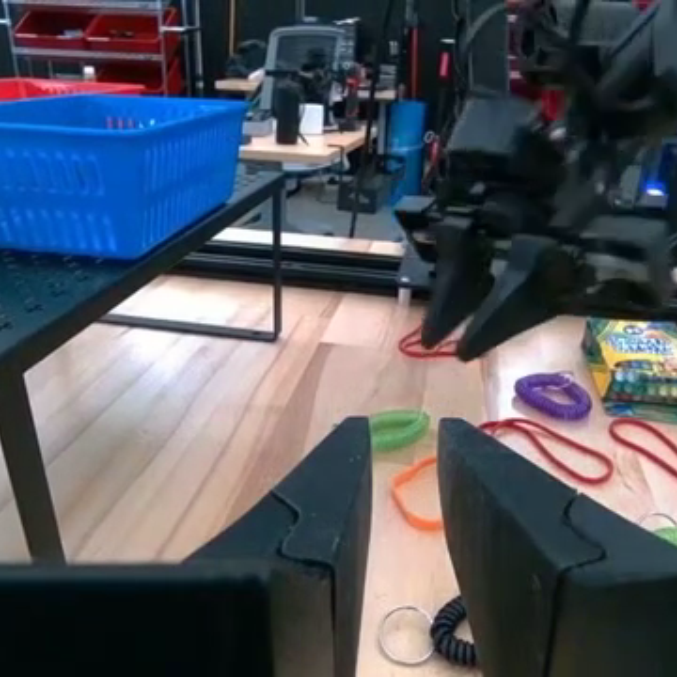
**Would cropping away the right half of the photo leave the blue basket at <68, 175> in it?**
yes

**When adding a border on one side to centre the box at <653, 378>, which side gets the border, left or right?**
right

